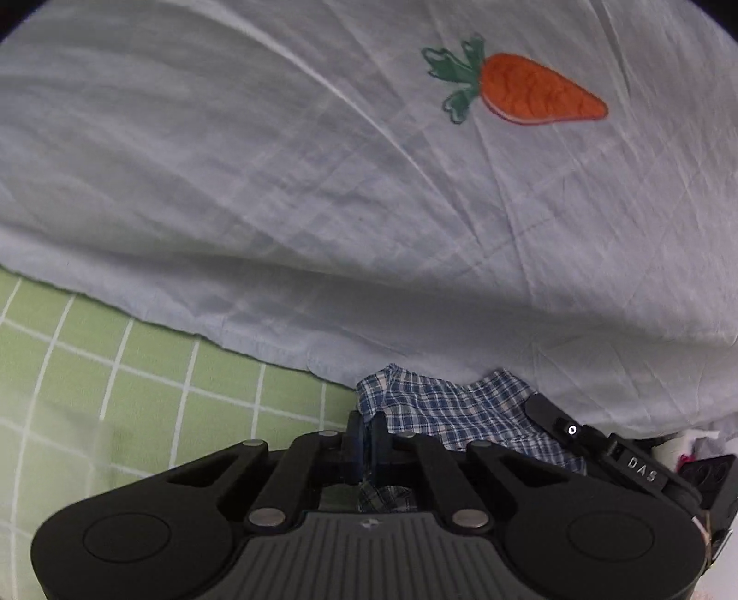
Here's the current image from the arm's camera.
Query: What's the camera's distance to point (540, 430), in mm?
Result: 193 mm
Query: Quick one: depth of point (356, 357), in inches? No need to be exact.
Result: 8 in
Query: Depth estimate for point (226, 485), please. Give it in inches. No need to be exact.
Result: 3 in
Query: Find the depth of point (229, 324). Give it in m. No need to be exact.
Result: 0.17 m
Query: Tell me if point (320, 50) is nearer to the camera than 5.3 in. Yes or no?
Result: yes
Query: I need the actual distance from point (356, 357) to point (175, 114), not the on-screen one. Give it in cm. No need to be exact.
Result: 16 cm
